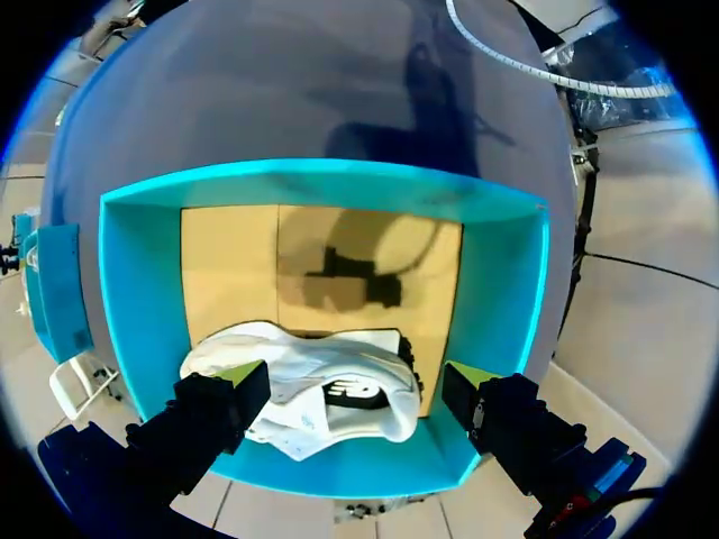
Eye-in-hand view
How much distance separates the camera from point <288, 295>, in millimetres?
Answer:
266
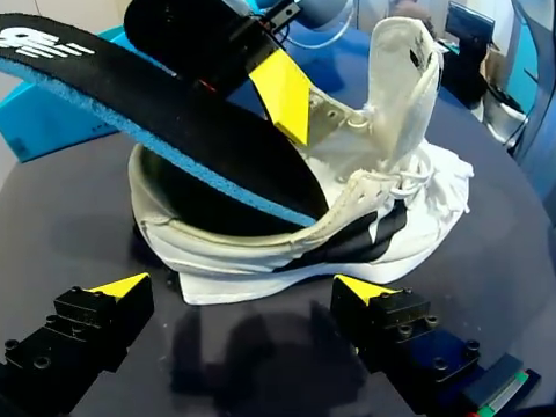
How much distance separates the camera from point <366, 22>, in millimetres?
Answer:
1540
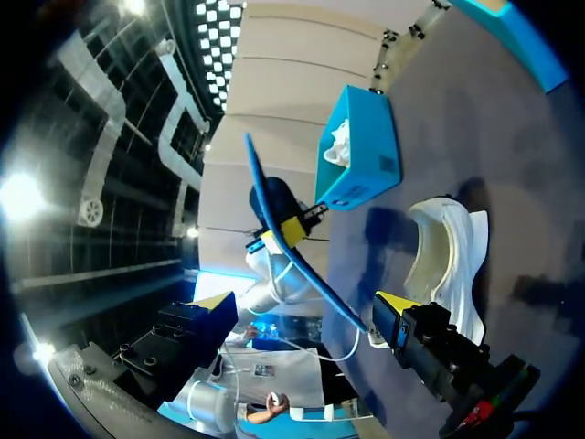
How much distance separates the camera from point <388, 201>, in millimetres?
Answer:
478
